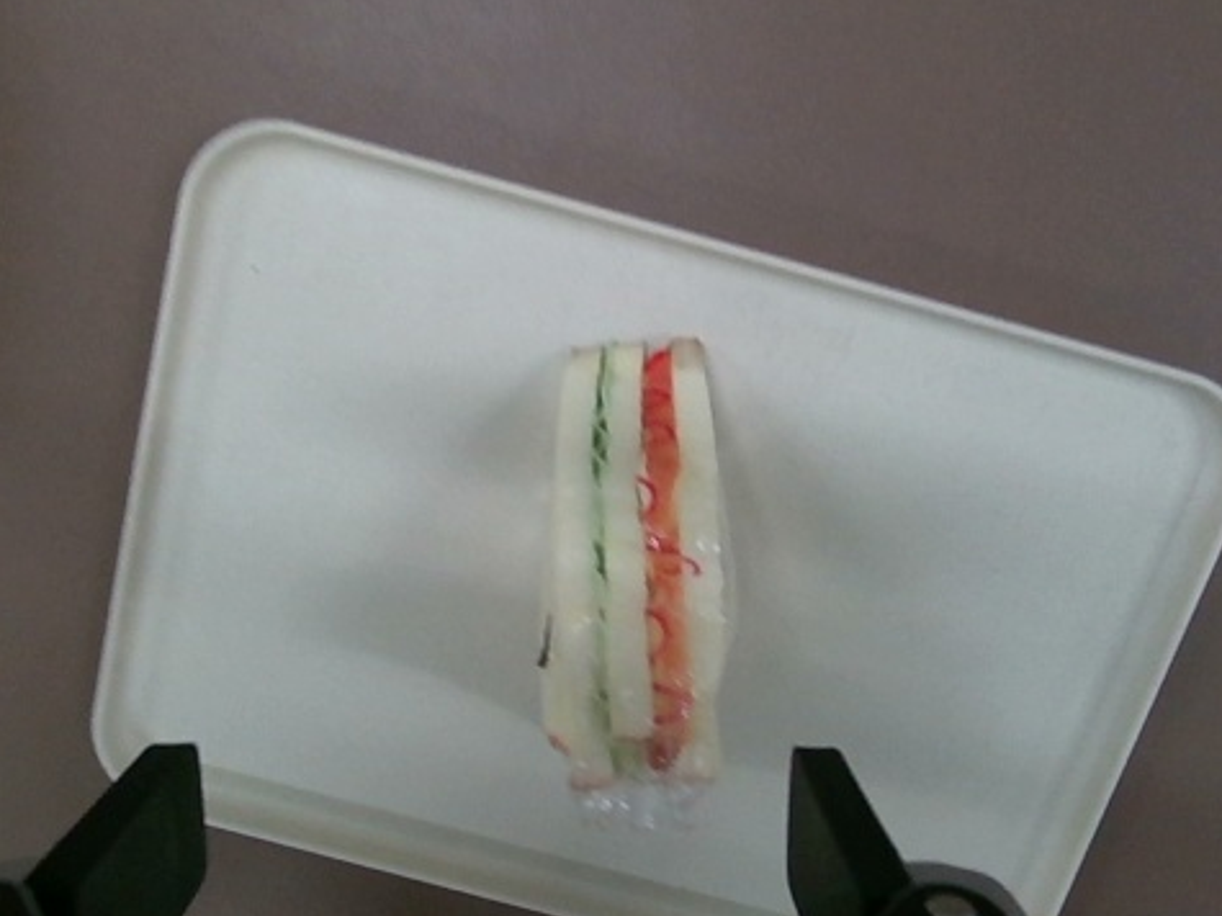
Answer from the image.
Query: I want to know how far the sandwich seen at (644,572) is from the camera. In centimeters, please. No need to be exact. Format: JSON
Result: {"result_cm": 30}
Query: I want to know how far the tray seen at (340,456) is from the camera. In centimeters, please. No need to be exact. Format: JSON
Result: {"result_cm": 36}
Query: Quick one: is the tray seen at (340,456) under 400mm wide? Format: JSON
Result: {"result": true}
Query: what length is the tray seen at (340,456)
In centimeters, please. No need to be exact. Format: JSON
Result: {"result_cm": 38}
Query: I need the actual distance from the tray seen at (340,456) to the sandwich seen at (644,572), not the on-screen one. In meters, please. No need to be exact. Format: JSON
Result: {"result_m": 0.13}
